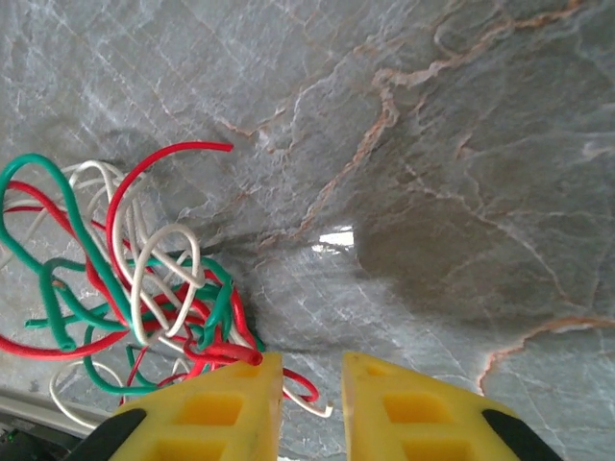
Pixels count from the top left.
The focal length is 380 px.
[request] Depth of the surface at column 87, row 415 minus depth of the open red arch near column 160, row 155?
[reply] 175 millimeters
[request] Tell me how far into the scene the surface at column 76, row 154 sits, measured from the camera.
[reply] 134 millimeters
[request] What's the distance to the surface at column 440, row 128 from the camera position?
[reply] 76 millimeters
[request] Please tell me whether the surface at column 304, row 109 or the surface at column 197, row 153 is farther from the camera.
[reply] the surface at column 197, row 153
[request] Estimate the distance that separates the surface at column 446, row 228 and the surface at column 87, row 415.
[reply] 314 millimeters
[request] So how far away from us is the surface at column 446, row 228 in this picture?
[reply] 86 millimeters
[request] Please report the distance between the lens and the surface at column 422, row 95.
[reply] 75 millimeters
